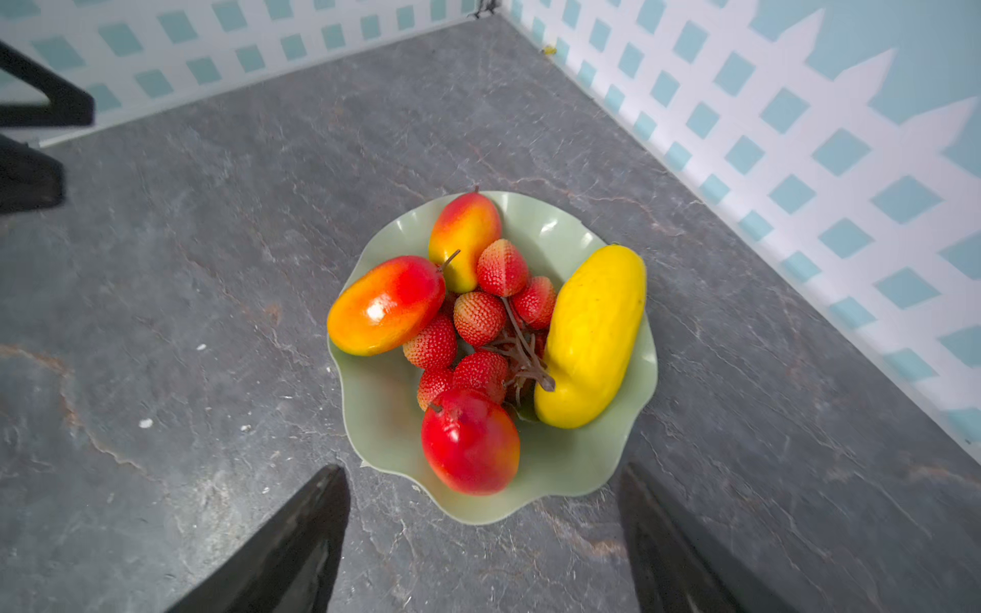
Prompt: Give the straight-line distance between the yellow fruit near (x=598, y=315) and the tool tip.
Response: Approximately 5.8 inches.

Prompt: What's the horizontal offset of the pale green fruit bowl near (x=570, y=461) from the tool tip in this view?
Response: I'd say 2.4 inches right.

Prompt: Could you tell me how far to the left or right the red-and-yellow mango-shaped fruit near (x=390, y=303) is from the fingers?
Response: Looks like 2.1 inches left.

Prompt: How much more must the gripper move forward for its fingers to be level with the red-and-yellow mango-shaped fruit near (x=390, y=303)?
Response: 4.7 inches more.

Prompt: Robot self-check: advance 8.5 inches in gripper direction; still short of the pale green fruit bowl near (x=570, y=461)? Return a boolean.
Response: False

